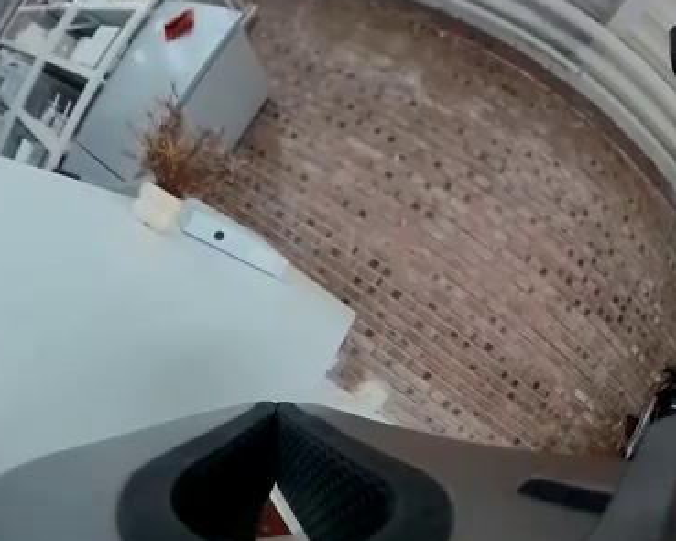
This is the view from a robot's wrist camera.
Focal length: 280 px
* **point <319, 118> depth value:** 4.7 feet
* **real distance point <334, 299> to point <319, 118>:** 3.3 feet
* **point <334, 299> depth:** 3.9 feet
* **depth of point <416, 158>:** 4.6 feet
* **point <416, 158> to point <414, 101> straight line:** 1.1 feet
* **camera-to-point <347, 149> distance:** 4.7 feet
* **sensor-to-point <413, 250> distance:** 4.6 feet
* **viewer distance to point <455, 55>:** 4.5 feet
